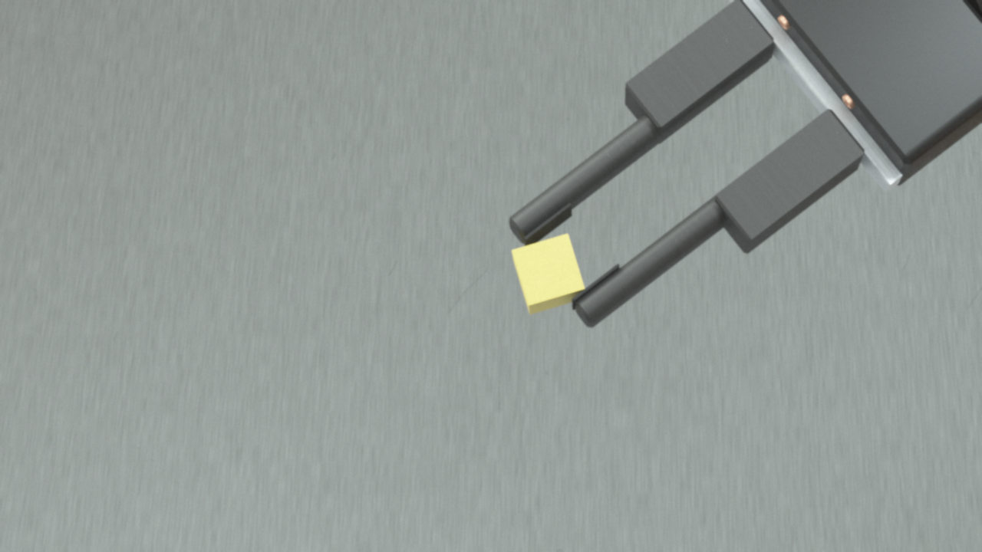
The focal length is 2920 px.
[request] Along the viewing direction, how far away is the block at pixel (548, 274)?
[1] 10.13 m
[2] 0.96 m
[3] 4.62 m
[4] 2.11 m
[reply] [2]
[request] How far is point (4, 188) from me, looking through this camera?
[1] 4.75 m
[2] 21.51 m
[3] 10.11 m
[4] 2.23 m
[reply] [4]
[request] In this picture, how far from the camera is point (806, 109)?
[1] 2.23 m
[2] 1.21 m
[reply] [1]
